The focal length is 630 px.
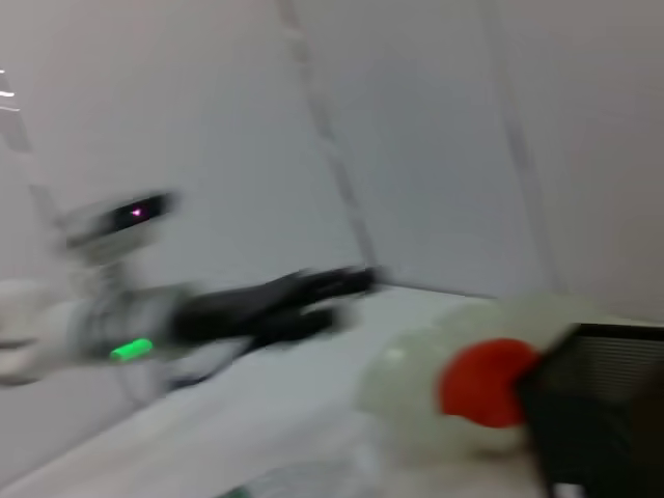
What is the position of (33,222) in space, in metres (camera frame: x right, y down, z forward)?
(-0.382, -0.036, 0.794)

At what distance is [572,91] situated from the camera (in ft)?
1.830

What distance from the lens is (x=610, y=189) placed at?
56.5 centimetres

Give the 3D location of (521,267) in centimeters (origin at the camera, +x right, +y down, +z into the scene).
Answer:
(20.7, 1.8, 71.5)

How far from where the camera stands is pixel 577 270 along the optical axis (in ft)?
2.101

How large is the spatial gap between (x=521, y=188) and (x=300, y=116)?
1.289ft

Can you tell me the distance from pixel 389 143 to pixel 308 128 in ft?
0.505

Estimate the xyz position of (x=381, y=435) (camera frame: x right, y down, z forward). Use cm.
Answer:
(3.9, 16.9, 57.8)

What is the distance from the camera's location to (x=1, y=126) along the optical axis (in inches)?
30.35

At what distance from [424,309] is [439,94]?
29.0cm

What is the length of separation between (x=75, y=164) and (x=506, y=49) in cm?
54.4

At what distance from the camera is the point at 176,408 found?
0.844 m

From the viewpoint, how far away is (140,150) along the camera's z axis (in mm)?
842

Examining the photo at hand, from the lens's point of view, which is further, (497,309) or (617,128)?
(497,309)

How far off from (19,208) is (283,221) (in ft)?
1.145

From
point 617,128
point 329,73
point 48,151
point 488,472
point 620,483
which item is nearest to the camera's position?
point 620,483

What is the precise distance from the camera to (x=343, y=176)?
0.976 m

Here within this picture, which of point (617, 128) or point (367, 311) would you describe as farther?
point (367, 311)

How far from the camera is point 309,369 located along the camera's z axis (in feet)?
2.619

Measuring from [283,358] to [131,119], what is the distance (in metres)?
0.381

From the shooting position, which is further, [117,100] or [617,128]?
[117,100]

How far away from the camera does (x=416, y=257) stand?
907mm

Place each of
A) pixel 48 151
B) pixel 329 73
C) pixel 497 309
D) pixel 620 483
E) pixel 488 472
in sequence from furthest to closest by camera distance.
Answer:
pixel 329 73 → pixel 48 151 → pixel 497 309 → pixel 488 472 → pixel 620 483
